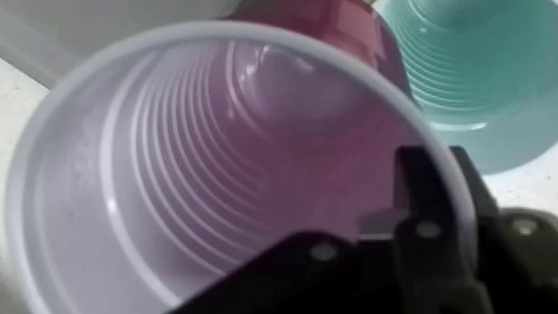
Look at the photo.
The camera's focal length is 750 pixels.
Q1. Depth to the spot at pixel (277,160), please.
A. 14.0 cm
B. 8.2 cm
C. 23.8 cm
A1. C

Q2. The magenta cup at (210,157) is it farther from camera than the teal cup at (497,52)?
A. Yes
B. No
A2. B

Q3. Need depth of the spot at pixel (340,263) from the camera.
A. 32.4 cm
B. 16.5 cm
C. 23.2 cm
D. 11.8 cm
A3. D

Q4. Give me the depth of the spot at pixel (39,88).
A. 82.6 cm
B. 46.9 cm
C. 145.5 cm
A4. B

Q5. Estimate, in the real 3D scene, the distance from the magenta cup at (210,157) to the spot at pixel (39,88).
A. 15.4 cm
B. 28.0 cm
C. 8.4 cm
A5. B

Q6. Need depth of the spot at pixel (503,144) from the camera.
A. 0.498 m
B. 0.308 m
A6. B

